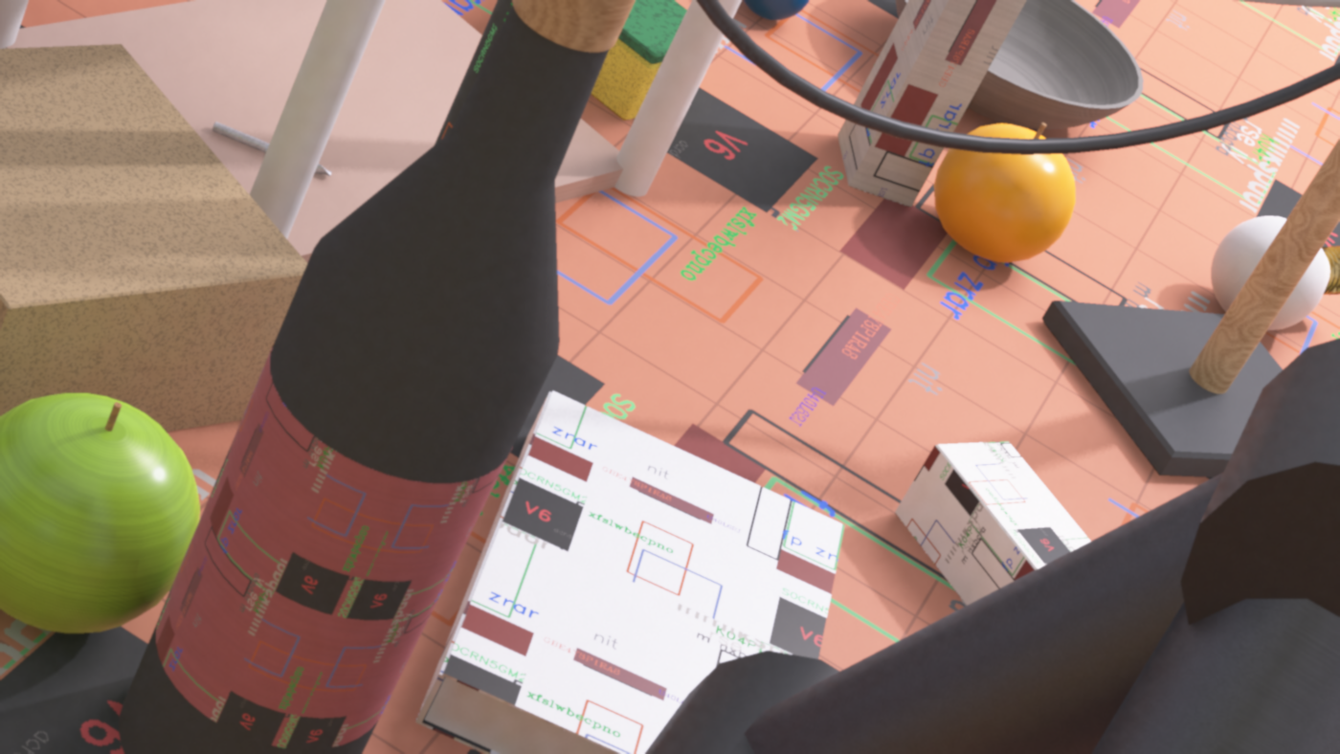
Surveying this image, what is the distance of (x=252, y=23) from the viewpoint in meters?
1.239

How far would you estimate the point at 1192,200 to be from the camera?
153.0 centimetres

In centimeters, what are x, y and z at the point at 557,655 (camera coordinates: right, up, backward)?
(-3.9, -9.6, -95.5)

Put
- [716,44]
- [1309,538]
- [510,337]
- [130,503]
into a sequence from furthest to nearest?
[716,44]
[130,503]
[510,337]
[1309,538]

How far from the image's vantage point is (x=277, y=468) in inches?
31.28

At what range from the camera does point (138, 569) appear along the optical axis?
0.868 meters

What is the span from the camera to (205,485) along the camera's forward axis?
3.246 ft

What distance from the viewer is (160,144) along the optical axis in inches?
40.07

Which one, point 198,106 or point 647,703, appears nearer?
point 647,703

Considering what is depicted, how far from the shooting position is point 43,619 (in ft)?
2.864

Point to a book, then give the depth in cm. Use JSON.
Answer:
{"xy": [621, 590], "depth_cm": 99.9}

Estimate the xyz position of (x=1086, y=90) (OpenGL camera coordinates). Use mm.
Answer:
(232, 160, -1546)

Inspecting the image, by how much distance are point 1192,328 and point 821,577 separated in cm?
38.7

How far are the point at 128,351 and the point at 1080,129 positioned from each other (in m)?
0.728

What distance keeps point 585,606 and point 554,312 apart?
219 millimetres

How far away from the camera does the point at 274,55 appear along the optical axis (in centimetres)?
122.5

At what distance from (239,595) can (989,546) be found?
1.288ft

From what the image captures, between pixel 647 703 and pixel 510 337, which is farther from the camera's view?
pixel 647 703
